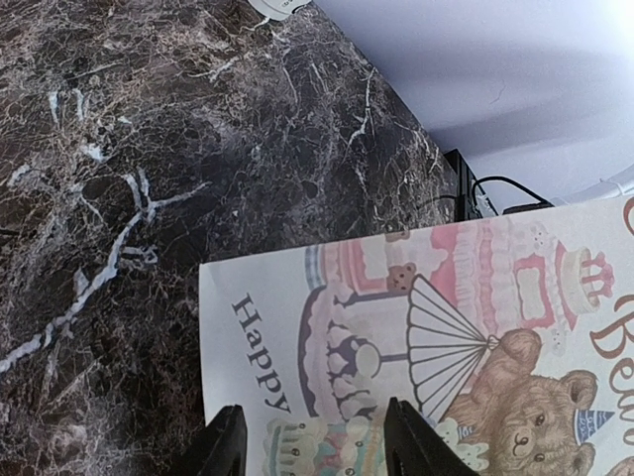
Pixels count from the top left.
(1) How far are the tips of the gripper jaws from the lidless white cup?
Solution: approximately 37 cm
